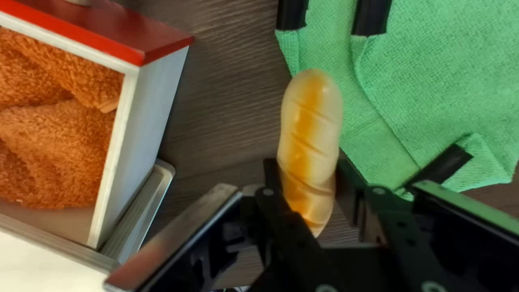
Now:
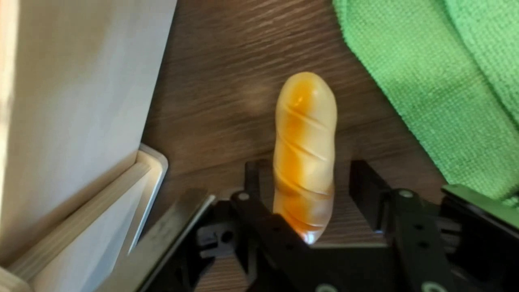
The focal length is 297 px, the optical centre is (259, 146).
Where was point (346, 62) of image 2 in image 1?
hidden
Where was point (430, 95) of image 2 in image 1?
[352, 128]
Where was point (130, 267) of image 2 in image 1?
on the gripper
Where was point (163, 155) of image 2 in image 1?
[171, 165]
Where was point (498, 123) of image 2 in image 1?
[392, 145]
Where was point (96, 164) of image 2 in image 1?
[136, 182]
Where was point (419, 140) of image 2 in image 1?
[347, 154]
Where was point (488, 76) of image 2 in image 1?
[385, 119]
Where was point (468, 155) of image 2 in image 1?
[376, 163]
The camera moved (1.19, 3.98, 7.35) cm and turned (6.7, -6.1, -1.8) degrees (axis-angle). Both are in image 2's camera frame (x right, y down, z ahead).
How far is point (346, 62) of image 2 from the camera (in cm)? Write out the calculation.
Same point in image 1: hidden, so can't triangulate
Depth by eye: about 14.9 cm
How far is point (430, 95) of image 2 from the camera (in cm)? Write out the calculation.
Same point in image 1: (352, 128)
Lens distortion: small
Without the rotation = (352, 128) rotated by (-6.7, 6.1, 1.8) degrees = (388, 166)
Parallax in y = 166 - 95 = 71 px
Pixels from centre = 166 - 146 = 20 px
Depth = (focal length * move down - pixels from centre * move ahead) / parallax = (297 * 3.98 - 20 * 7.35) / 71 = (1182.06 - 147) / 71 = 1035.06 / 71 = 14.6 cm
